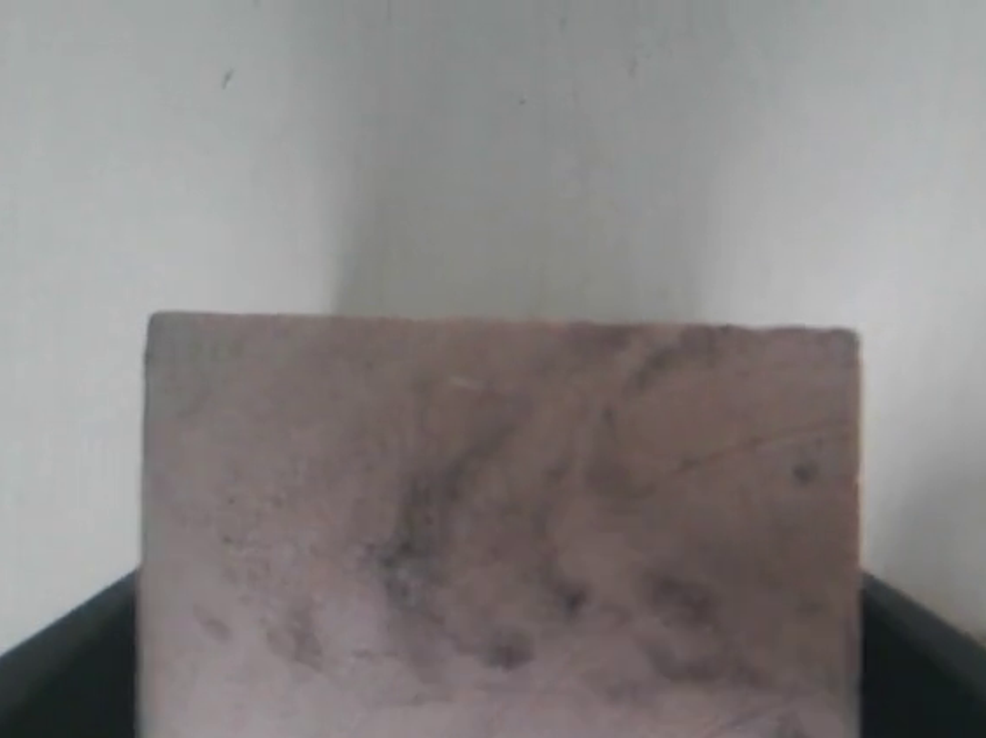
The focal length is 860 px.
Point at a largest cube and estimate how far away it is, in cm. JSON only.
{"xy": [504, 560], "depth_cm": 9.0}
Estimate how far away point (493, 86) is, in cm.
17.9
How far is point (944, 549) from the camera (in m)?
0.182
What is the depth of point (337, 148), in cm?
17.7
